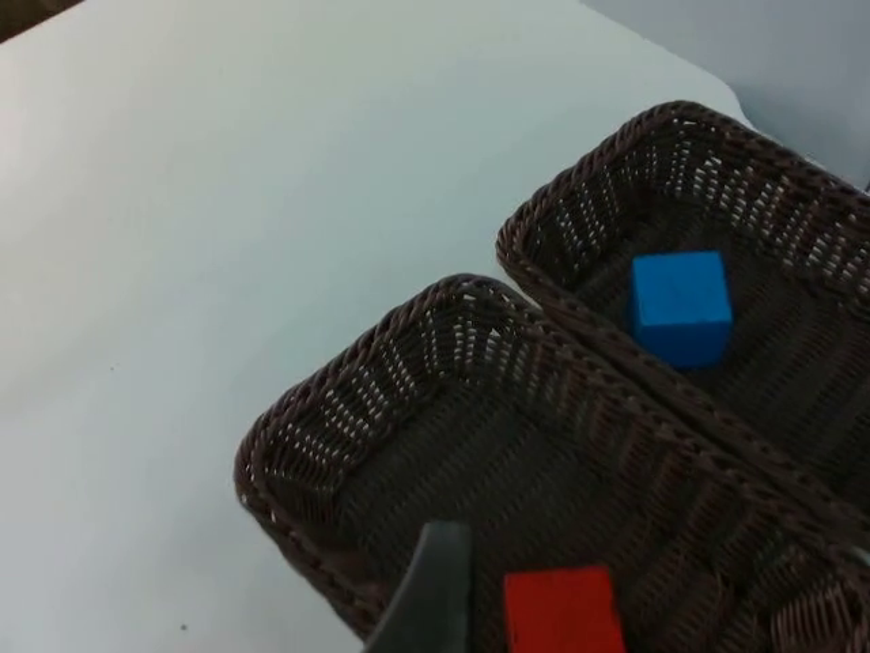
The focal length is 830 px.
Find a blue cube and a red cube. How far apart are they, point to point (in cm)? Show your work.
Blue cube: pixel (679, 306), depth ≈ 47.1 cm
Red cube: pixel (560, 614), depth ≈ 38.5 cm
Gap in the image plane ≈ 16.7 cm
Depth gap = 47.1 - 38.5 = 8.6 cm
Distance = √(gap in the image plane² + depth gap²) = √(16.7² + 8.6²) = 18.8 cm
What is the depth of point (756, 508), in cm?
41.0
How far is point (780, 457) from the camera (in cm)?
41.9
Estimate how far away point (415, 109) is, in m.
0.665
